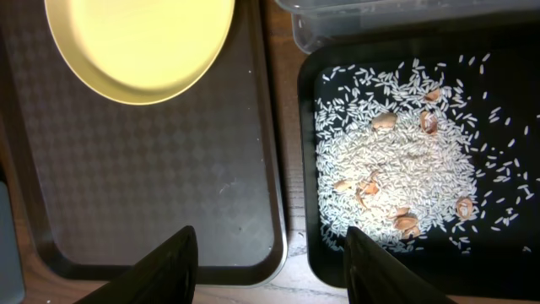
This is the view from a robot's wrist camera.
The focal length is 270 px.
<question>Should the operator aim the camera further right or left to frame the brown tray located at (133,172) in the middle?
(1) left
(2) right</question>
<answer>(1)</answer>
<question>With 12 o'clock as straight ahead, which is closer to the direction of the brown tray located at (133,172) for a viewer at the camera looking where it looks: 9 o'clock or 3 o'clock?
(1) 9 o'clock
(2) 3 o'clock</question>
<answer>(1)</answer>
